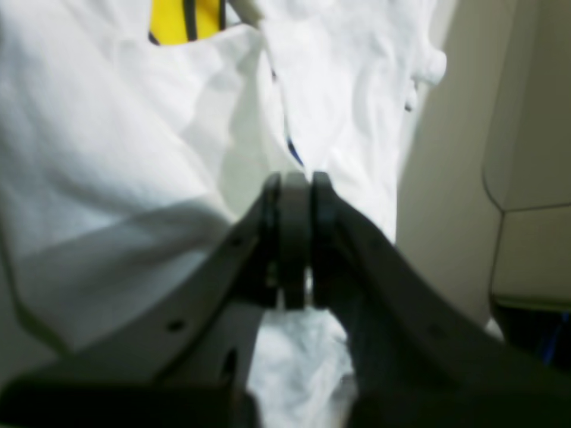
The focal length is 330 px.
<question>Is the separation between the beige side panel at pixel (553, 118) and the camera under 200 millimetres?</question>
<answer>No</answer>
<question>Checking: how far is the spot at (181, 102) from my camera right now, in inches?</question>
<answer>About 6.8 inches</answer>
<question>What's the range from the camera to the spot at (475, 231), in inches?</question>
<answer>About 11.8 inches</answer>
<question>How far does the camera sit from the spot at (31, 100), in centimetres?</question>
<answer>About 13.1 centimetres</answer>
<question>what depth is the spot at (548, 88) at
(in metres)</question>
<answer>About 0.331 metres</answer>
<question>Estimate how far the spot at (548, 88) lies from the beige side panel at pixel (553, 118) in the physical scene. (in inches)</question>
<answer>About 1.6 inches</answer>
